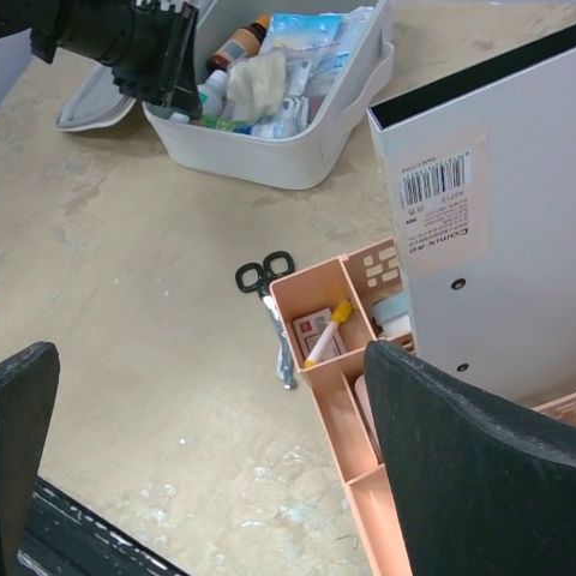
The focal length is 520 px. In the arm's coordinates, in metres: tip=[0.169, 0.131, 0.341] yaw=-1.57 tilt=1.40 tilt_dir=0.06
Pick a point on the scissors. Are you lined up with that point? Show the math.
Scissors: pixel (257, 270)
Spot straight below the gripper: (347, 490)
Error right in the picture ~ -0.072 m
Error up in the picture ~ 0.230 m
Picture right, in the arm's axes = (cos(yaw), sin(yaw)) = (cos(-1.57), sin(-1.57)) = (0.001, -1.000)
Picture up, in the arm's axes = (-sin(yaw), cos(yaw)) = (1.000, 0.001)
Move = error right * picture right + error up * picture up = -0.072 * (0.001, -1.000) + 0.230 * (1.000, 0.001) = (0.230, 0.072) m
Target = tip + move = (0.169, 0.131) + (0.230, 0.072) = (0.399, 0.203) m
Distance to move = sqrt(0.230**2 + 0.072**2) = 0.241 m
Lined up (within 0.02 m)? 0.241 >= 0.02, so no
